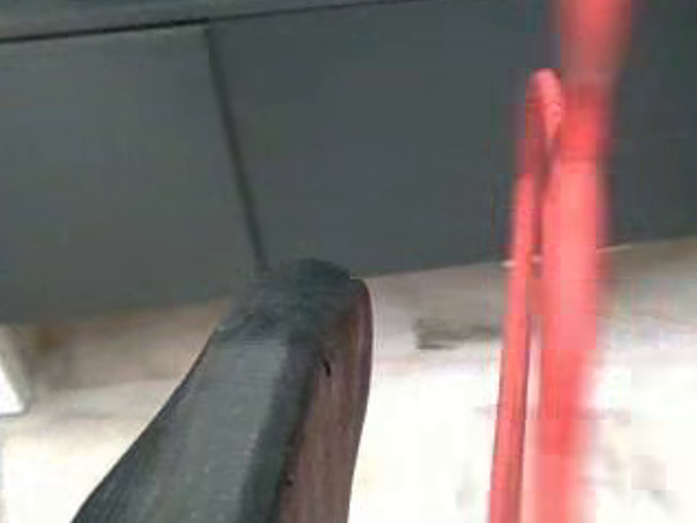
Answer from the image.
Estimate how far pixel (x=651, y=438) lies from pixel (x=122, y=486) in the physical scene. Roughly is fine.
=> 1034 mm
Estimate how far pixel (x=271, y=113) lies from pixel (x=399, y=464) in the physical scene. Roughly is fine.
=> 434 mm
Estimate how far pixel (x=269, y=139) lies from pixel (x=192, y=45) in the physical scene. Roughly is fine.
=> 113 mm
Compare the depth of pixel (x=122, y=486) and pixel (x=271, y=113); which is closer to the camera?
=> Pixel (x=122, y=486)
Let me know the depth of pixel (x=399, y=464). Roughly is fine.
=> 1043 mm
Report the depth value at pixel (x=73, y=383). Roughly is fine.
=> 1198 mm
